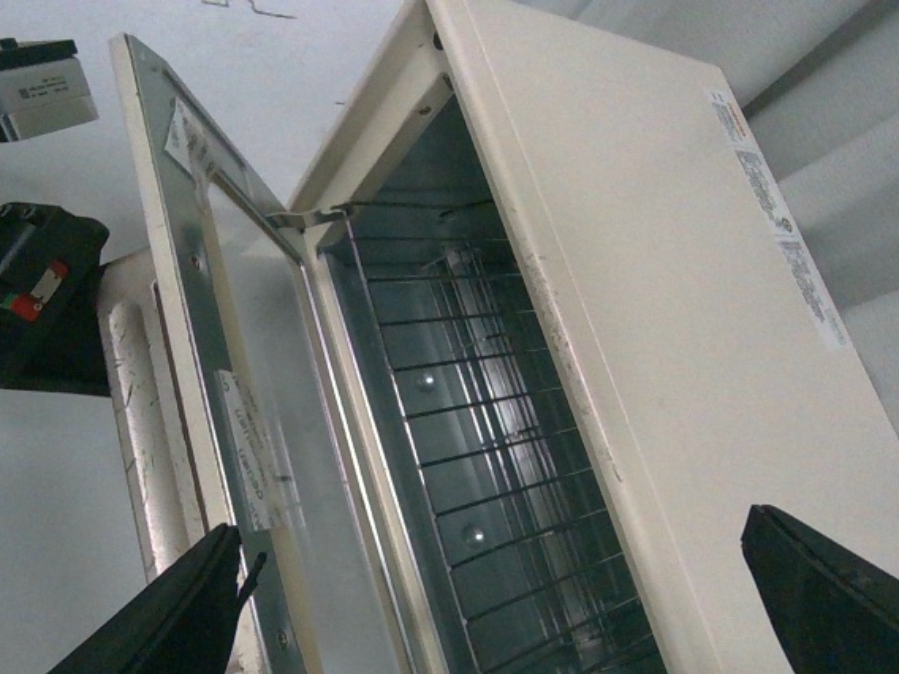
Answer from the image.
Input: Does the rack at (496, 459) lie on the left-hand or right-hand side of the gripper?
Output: right
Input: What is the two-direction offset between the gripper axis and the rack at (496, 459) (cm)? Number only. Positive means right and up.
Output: (3.9, -15.9)
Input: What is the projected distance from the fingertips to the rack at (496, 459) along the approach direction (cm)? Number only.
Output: 23.2
